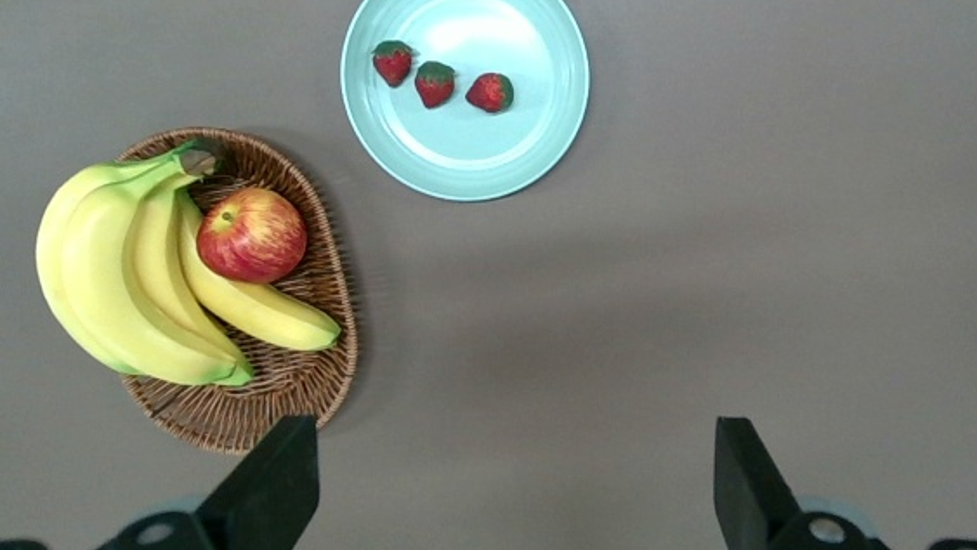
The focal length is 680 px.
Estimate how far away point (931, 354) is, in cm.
59.1
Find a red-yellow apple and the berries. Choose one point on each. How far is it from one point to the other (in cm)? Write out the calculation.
Red-yellow apple: pixel (250, 236), depth: about 50.6 cm
Berries: pixel (436, 80), depth: about 53.3 cm
Gap across the image: about 18.2 cm
Depth gap = 53.3 - 50.6 = 2.7 cm
Straight-line distance = sqrt(gap across the image^2 + depth gap^2) = sqrt(18.2^2 + 2.7^2) = 18.4 cm
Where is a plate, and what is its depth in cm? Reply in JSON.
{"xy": [521, 162], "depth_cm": 55.8}
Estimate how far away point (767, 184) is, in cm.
57.2
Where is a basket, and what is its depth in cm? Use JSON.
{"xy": [314, 387], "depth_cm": 57.5}
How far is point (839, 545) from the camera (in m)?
0.100
